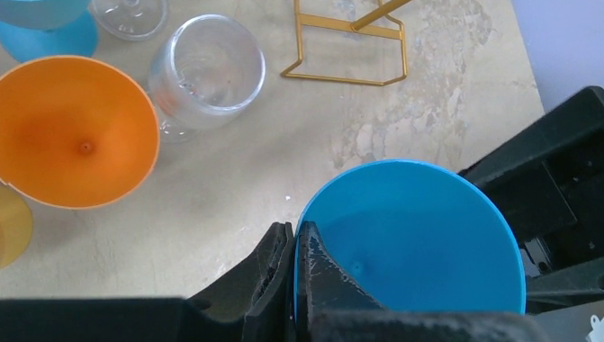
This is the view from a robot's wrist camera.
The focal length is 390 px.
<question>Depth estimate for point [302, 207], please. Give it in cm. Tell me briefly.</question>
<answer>45.4 centimeters.</answer>
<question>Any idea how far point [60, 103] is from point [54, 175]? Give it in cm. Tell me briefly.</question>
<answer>It comes to 4.7 centimeters.</answer>
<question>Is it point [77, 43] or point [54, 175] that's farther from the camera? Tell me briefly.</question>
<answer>Point [77, 43] is the more distant one.</answer>
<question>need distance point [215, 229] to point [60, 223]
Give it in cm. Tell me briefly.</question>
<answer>Close to 13.7 centimeters.</answer>
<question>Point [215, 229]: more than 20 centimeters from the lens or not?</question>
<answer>Yes</answer>
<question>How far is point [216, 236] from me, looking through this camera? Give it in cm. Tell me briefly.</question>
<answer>That's 40.7 centimeters.</answer>
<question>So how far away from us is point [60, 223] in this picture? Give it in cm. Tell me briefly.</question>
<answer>The camera is 34.6 centimeters from point [60, 223].</answer>
